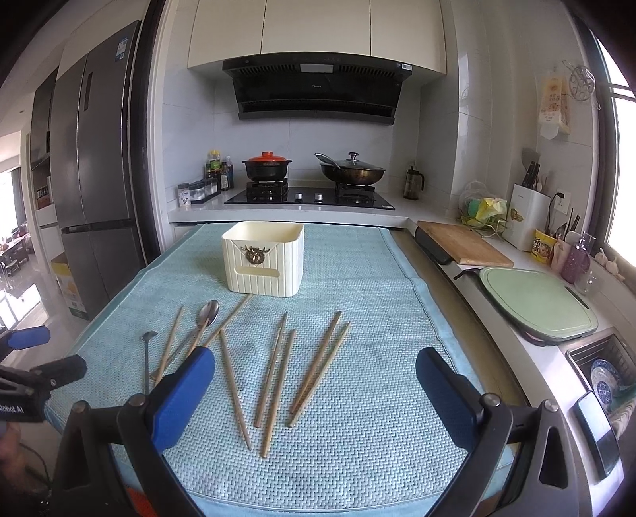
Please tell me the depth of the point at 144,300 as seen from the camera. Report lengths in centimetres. 46.7
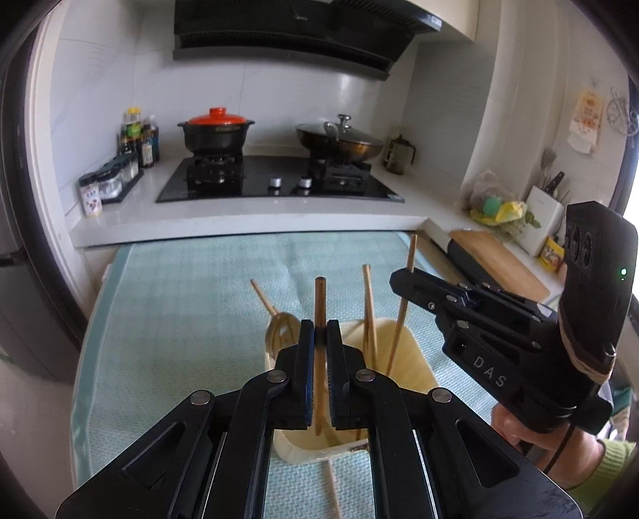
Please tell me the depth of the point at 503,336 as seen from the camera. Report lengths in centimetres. 9.3
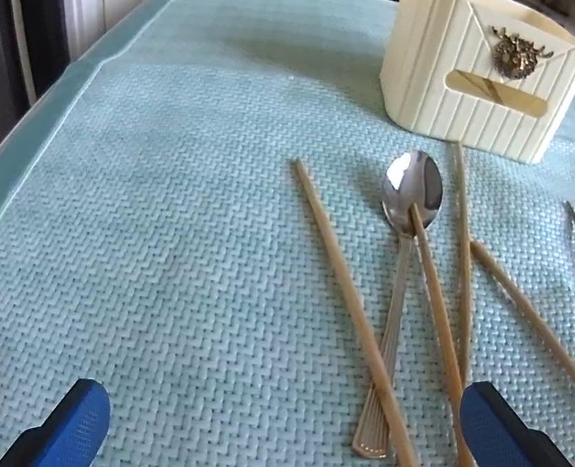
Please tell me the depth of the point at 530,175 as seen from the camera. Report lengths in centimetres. 33.5
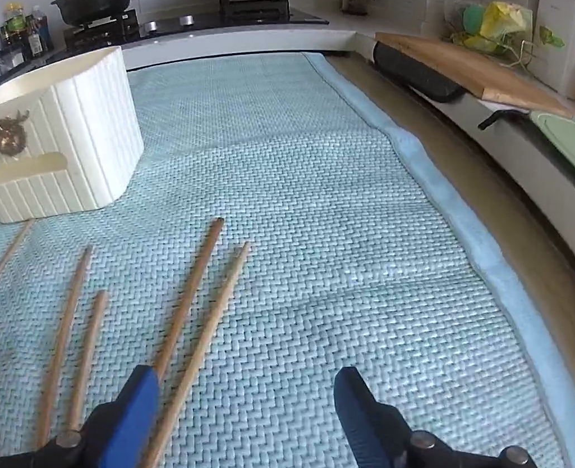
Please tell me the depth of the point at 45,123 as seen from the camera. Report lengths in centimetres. 21.1
